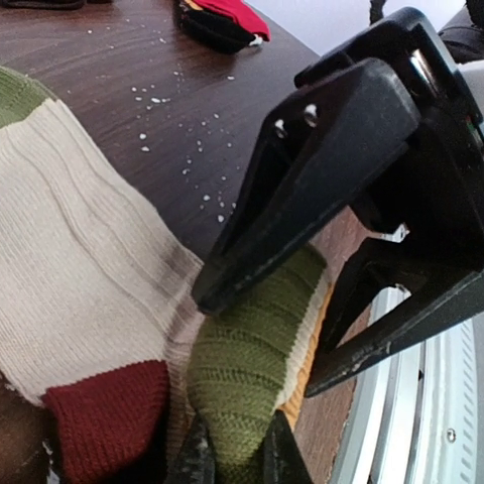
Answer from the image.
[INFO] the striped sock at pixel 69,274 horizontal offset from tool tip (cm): left: 5.7
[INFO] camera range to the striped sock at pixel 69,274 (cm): 10.4
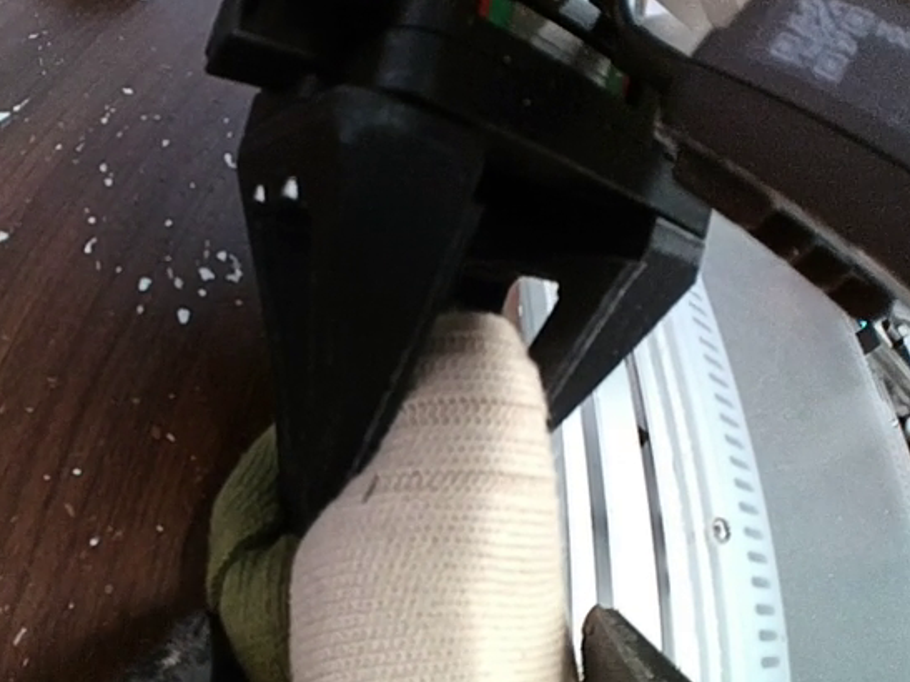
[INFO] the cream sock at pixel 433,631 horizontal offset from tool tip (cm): right: 0.4
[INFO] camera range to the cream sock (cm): 6.9
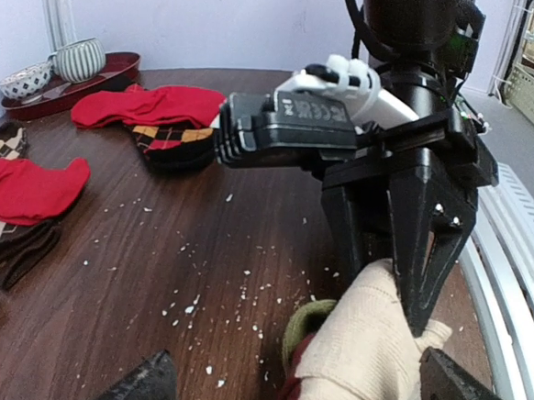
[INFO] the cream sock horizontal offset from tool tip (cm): right: 2.1
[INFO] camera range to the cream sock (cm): 9.6
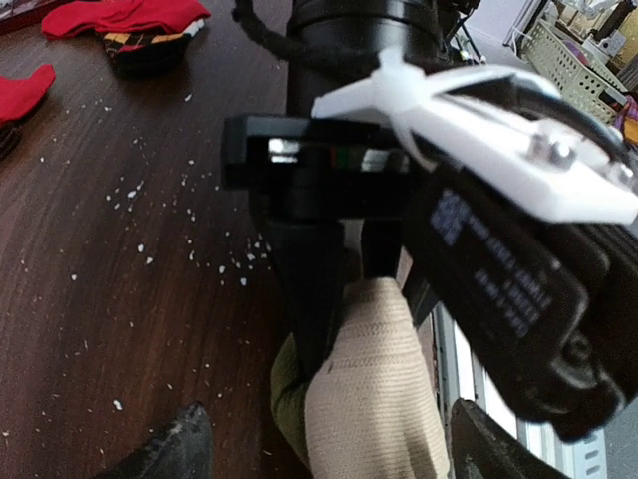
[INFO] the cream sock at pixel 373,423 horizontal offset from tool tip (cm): right: 1.4
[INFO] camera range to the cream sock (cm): 9.8
